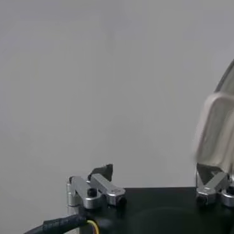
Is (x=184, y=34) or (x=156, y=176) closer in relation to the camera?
(x=184, y=34)

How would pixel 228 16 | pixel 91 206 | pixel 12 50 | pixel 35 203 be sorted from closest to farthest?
pixel 91 206 → pixel 228 16 → pixel 12 50 → pixel 35 203

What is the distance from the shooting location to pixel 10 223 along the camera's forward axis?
0.676 m

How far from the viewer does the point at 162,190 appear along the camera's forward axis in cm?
17.2

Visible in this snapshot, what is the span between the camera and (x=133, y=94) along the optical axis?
596 mm

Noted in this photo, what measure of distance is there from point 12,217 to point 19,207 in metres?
0.040

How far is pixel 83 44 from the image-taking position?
1.932 feet

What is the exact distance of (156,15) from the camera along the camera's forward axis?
1.840 ft

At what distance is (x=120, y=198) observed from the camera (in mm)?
156

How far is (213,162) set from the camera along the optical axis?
0.249 meters

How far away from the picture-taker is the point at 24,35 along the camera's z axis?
0.600 m

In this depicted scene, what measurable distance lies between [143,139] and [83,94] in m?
0.216

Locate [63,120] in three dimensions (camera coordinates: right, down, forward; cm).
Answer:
(-14.9, 0.9, 62.1)

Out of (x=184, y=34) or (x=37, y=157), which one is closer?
(x=184, y=34)

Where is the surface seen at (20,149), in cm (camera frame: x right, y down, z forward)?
(-27.4, 9.4, 64.1)

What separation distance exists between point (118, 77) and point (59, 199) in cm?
40.6

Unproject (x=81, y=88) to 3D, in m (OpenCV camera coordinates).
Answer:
(-0.097, -0.080, 0.605)

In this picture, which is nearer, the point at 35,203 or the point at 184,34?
the point at 184,34

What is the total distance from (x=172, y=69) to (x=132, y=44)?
0.130 m

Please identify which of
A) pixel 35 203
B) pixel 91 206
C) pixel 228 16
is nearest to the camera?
pixel 91 206

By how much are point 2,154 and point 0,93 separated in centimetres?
17.5

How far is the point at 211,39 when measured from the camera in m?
0.559

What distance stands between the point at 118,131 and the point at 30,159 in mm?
271
